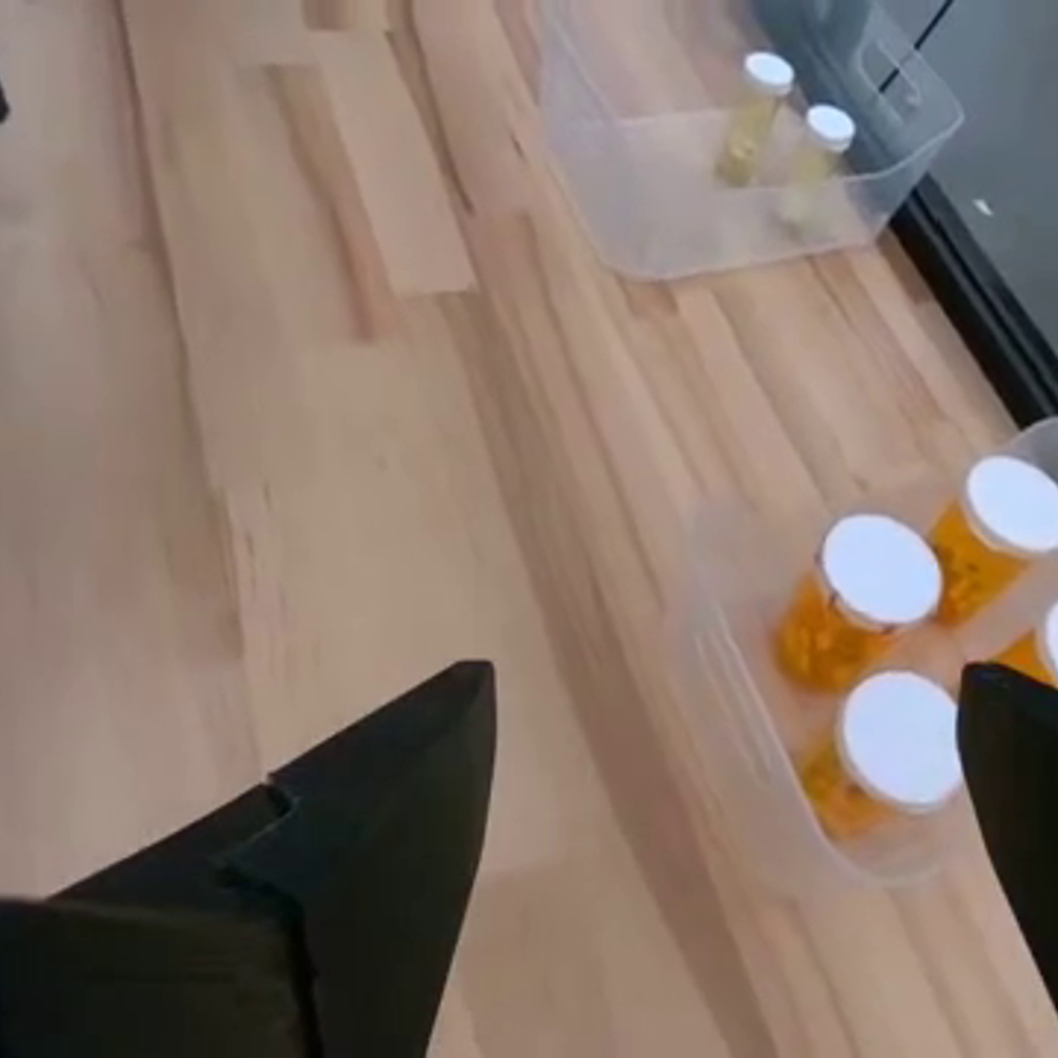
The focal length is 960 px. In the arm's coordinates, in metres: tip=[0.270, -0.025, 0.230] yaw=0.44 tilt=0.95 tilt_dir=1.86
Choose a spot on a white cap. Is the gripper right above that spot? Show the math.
White cap: pixel (900, 753)
Where the gripper would land: (531, 997)
Offset right in the picture: about 0.109 m
Offset up in the picture: about 0.067 m
Picture right, in the arm's axes = (cos(yaw), sin(yaw)) = (cos(0.44), sin(0.44)) = (0.905, 0.426)
Picture up, in the arm's axes = (-sin(yaw), cos(yaw)) = (-0.426, 0.905)
Move = offset right * picture right + offset up * picture up = 0.109 * (0.905, 0.426) + 0.067 * (-0.426, 0.905) = (0.070, 0.107) m
New position = tip + move = (0.270, -0.025) + (0.070, 0.107) = (0.340, 0.082) m
Distance to move = sqrt(0.070^2 + 0.107^2) = 0.128 m
Lined up (within 0.02 m)? 0.128 >= 0.02, so no
